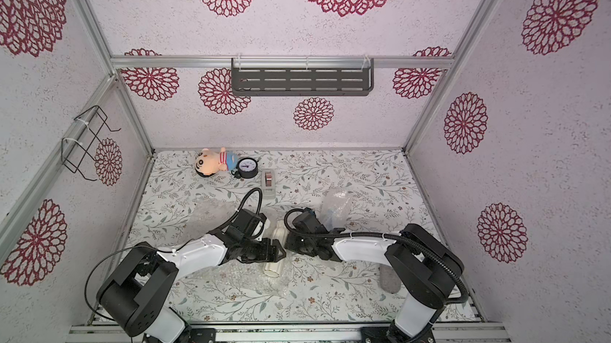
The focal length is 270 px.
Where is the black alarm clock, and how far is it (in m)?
(247, 167), 1.140 m
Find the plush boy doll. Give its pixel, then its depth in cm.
(207, 163), 108.3 cm
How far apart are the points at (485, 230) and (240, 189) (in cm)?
83.9
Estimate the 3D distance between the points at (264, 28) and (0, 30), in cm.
65.2
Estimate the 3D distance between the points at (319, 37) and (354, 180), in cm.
56.0
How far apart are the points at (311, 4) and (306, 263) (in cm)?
81.3
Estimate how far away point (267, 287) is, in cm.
85.2
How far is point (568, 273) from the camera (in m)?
0.618
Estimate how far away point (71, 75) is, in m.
0.781
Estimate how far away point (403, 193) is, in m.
1.085
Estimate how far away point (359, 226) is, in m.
0.988
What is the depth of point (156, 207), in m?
1.047
